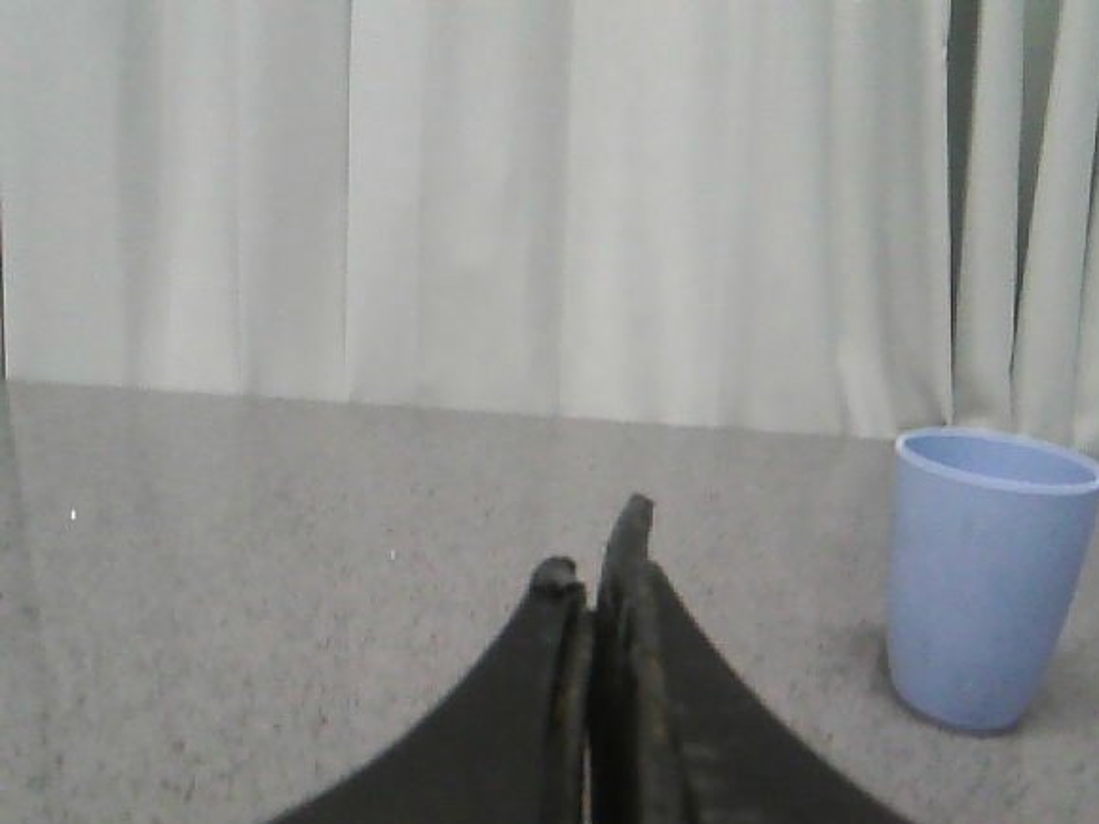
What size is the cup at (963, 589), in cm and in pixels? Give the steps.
Actual span ≈ 12.5 cm
Edge pixels: (926, 717), (1009, 435)
Span in pixels = √((1009 − 926)² + (717 − 435)²) = 294 px
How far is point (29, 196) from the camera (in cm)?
75.4
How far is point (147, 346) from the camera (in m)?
0.789
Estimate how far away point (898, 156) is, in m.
0.746
